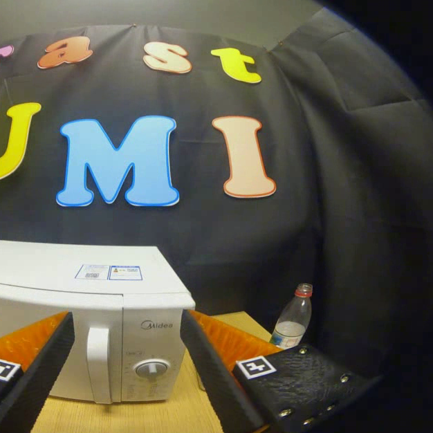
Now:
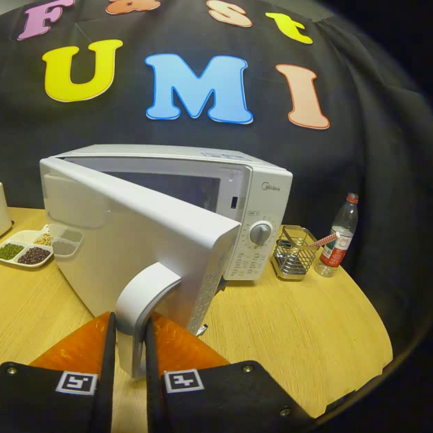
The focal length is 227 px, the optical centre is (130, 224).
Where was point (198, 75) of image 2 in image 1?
[117, 145]
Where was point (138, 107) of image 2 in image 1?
[49, 190]
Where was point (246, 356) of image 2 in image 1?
out of view
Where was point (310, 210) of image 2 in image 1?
[254, 299]
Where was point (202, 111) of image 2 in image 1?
[118, 193]
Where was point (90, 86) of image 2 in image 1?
[2, 163]
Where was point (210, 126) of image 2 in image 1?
[128, 212]
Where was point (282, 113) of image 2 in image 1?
[217, 183]
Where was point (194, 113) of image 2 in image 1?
[109, 197]
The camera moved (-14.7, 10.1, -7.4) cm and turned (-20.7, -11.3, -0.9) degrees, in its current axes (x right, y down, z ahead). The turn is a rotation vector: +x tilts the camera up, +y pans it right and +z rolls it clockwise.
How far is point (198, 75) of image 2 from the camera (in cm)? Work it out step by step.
Match in image 1: (117, 145)
Lens distortion: too large to triangulate
Estimated depth ~ 56.2 cm
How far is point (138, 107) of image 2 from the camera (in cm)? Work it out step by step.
Match in image 1: (49, 190)
Lens distortion: too large to triangulate
Estimated depth ~ 65.6 cm
